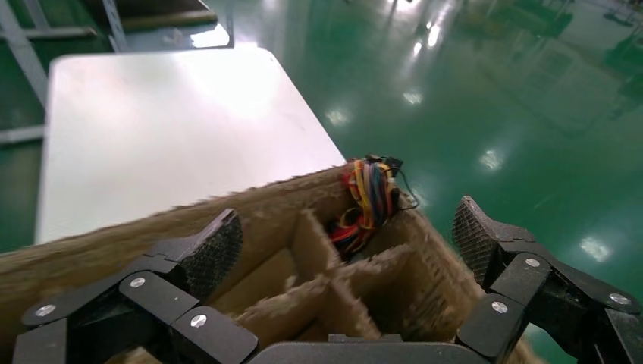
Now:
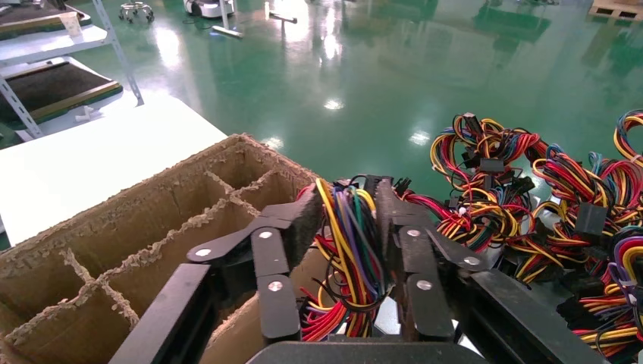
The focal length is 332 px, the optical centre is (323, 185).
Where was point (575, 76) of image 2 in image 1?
out of view
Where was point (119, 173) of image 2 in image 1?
[185, 127]
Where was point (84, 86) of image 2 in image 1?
[180, 7]
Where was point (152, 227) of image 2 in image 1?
hidden
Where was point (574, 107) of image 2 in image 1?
out of view
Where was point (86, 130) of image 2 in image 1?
[167, 62]
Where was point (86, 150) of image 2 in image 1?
[159, 87]
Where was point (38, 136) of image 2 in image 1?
[123, 49]
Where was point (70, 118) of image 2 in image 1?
[158, 38]
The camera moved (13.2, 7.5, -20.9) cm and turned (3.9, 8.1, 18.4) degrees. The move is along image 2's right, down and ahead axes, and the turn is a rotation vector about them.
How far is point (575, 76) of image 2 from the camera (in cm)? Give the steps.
In image 1: out of view, so can't triangulate
Estimated depth ≈ 289.0 cm
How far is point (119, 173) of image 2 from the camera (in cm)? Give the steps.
In image 1: (185, 127)
Lens distortion: small
Corrected for the turn = (185, 127) rotated by (-3.9, -8.1, -18.4) degrees = (119, 204)
Shift in y = 204 − 173 = 31 px
Pixels from centre = 204 − 185 = 19 px
Depth = (focal length × move down − pixels from centre × move ahead) / shift = (332 × 7.5 − 19 × (-20.9)) / 31 = (2490 − (-397.1)) / 31 = 2887.1 / 31 = 93.1 cm
